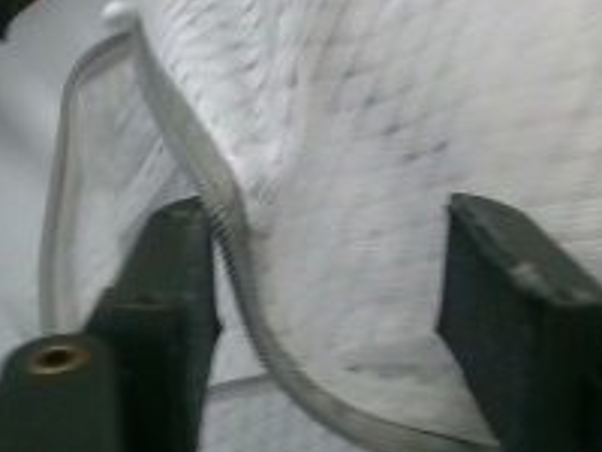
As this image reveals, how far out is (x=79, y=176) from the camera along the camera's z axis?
0.246 meters

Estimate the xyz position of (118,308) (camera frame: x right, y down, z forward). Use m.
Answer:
(-0.021, 0.009, 0.074)

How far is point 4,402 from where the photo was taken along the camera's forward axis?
6.2cm

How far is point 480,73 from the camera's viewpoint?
12.6 cm

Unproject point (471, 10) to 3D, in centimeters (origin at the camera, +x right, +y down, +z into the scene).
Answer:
(3.5, -4.4, 13.5)

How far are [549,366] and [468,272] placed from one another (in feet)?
0.071

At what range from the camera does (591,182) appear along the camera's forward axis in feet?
0.402

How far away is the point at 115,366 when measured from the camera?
70mm

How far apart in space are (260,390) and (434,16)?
112 millimetres

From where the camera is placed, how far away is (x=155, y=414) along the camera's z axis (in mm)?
74

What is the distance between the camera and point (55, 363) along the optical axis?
7.0 centimetres

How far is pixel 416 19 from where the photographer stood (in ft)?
0.441

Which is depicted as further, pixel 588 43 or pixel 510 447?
pixel 588 43

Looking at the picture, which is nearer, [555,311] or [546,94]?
[555,311]

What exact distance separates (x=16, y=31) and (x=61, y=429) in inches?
12.13

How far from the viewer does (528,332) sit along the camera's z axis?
2.97 inches

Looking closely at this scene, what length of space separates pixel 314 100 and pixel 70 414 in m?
0.091

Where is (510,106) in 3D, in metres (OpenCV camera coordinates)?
(0.039, -0.022, 0.122)

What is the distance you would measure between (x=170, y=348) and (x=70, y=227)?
183mm
